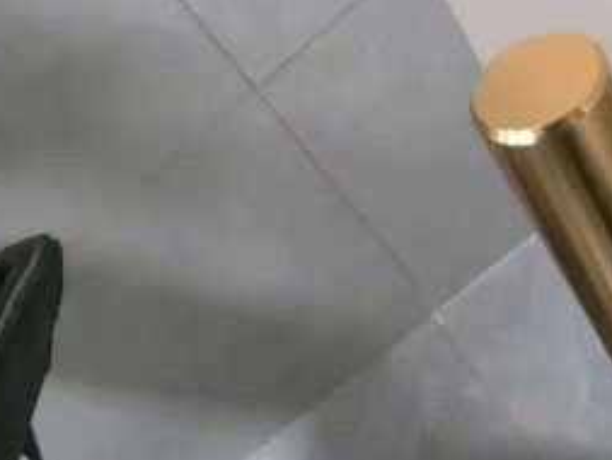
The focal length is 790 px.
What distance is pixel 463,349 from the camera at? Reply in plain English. Looking through the camera, pixel 463,349 is about 878 millimeters away.
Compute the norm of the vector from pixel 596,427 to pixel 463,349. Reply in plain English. Straight-line distance, pixel 596,427 to pixel 463,349: 174 millimeters.
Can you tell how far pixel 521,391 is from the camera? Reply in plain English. Along the camera's viewing axis, pixel 521,391 is 813 millimeters out.
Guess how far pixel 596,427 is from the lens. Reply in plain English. The distance from the camera to pixel 596,427 is 751 millimeters.
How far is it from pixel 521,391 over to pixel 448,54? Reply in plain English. distance from pixel 521,391 to pixel 448,54 is roughly 354 millimeters
